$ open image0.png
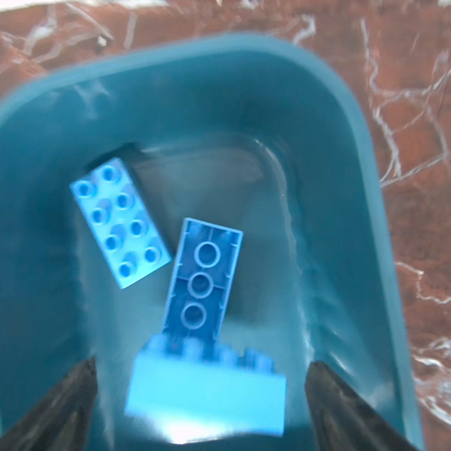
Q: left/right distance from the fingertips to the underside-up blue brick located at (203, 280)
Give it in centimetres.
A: 0.5 centimeters to the right
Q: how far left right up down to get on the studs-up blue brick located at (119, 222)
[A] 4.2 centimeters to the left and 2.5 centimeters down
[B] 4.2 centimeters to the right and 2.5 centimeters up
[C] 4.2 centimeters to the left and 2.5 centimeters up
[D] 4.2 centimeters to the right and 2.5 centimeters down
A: [C] 4.2 centimeters to the left and 2.5 centimeters up
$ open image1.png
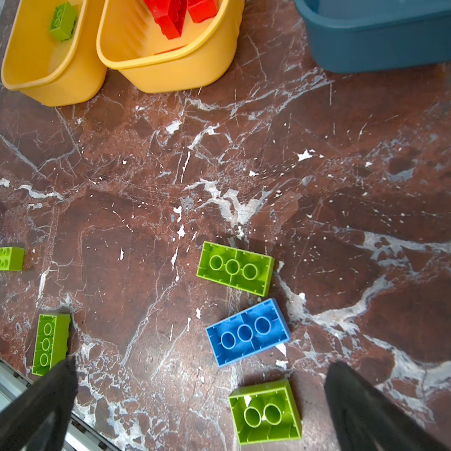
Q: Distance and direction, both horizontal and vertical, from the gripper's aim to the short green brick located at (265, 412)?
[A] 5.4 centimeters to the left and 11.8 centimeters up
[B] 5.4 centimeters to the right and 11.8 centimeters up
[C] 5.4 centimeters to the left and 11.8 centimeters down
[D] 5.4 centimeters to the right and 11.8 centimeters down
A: [D] 5.4 centimeters to the right and 11.8 centimeters down
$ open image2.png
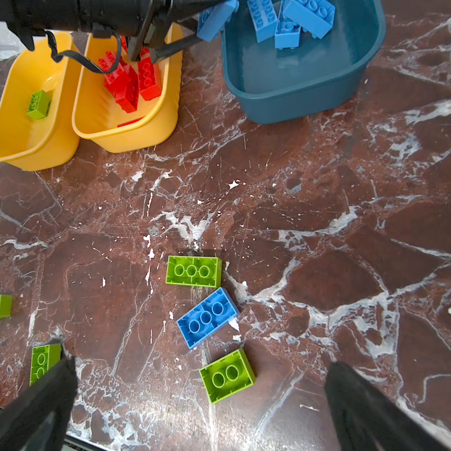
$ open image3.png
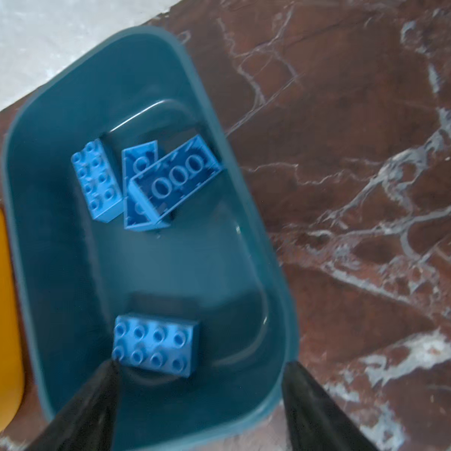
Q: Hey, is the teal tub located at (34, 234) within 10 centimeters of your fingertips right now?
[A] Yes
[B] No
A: [B] No
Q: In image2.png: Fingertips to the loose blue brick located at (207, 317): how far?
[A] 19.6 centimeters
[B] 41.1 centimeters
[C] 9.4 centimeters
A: [A] 19.6 centimeters
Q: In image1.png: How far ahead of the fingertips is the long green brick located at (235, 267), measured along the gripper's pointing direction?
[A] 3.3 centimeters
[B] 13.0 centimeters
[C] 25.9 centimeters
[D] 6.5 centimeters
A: [B] 13.0 centimeters
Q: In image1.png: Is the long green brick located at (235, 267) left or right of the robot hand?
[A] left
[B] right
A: [B] right
